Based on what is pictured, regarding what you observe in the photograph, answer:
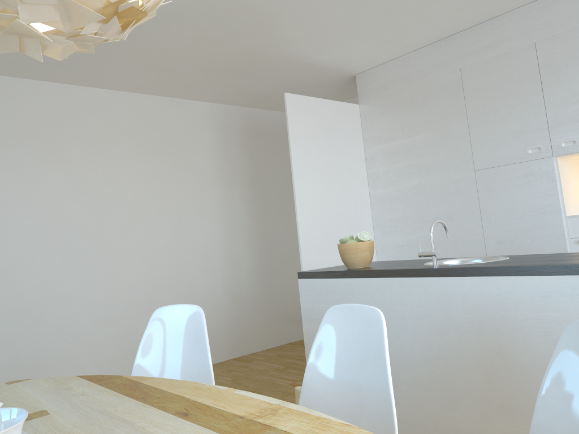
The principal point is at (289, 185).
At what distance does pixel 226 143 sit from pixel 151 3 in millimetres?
4335

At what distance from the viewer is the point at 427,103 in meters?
4.35

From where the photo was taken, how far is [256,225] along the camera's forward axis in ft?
18.3

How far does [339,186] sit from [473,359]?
2.59 metres

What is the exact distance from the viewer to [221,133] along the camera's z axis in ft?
17.9

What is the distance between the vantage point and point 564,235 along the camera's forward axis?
3.51 m

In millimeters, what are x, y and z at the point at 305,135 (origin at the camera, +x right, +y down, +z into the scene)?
(141, -439, 4378)

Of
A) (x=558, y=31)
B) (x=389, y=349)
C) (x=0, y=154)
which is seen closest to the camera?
(x=389, y=349)

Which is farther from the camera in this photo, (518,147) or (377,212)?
(377,212)

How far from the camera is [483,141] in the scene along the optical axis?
396 cm

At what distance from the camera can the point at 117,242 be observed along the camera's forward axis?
452cm

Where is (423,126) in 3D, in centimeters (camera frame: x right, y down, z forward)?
(117, -52, 438)

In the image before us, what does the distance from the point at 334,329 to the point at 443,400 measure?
2.75 feet

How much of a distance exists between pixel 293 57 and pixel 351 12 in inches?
34.5

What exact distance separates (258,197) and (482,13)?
2.97 meters

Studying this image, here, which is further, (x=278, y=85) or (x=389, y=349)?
(x=278, y=85)

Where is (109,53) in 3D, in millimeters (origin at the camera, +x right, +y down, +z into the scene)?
(-1385, -1019, 3861)

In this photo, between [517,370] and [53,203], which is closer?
[517,370]

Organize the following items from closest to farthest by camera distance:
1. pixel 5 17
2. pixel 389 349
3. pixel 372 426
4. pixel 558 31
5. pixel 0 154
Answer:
pixel 5 17
pixel 372 426
pixel 389 349
pixel 558 31
pixel 0 154

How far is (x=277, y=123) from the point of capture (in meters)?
6.02

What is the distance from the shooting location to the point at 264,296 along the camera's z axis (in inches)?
217

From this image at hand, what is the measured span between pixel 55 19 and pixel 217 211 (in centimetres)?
433

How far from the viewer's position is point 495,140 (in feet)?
12.8
